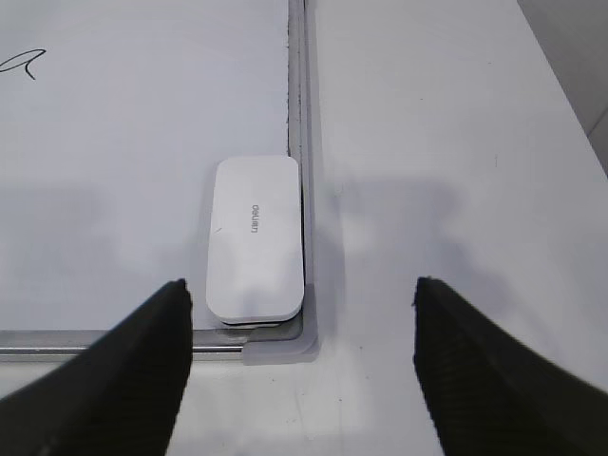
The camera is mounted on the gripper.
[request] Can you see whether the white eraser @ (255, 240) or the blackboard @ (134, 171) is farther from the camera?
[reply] Probably the blackboard.
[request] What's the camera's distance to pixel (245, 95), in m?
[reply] 0.432 metres.
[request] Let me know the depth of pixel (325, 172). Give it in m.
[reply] Around 0.391 metres.
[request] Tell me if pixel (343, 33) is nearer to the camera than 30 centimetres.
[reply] No
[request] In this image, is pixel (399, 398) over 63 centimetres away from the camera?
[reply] No
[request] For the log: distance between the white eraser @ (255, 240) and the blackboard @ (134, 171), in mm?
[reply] Roughly 141 millimetres.
